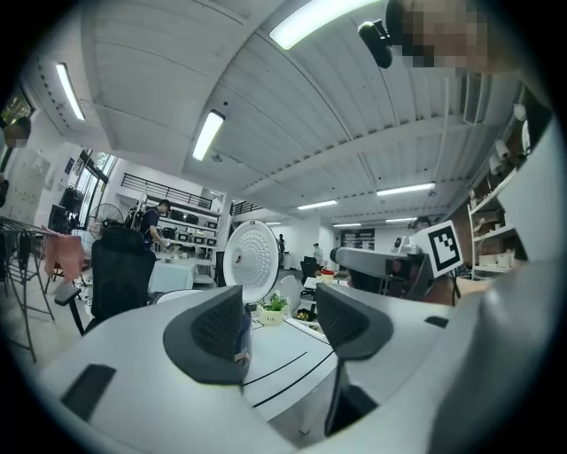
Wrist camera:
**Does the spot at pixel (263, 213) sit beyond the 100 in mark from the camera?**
Yes.

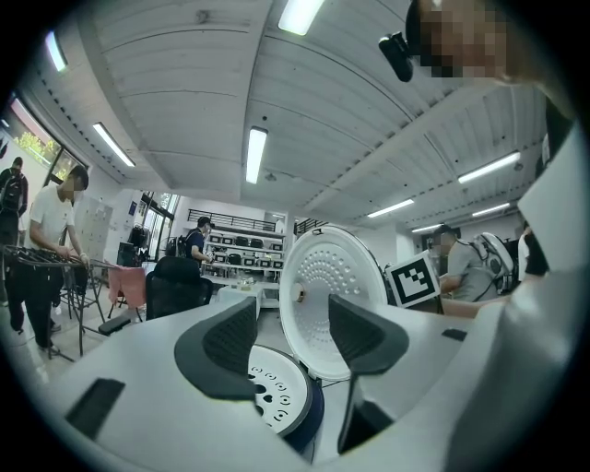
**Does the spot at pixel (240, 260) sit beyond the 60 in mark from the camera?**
Yes.

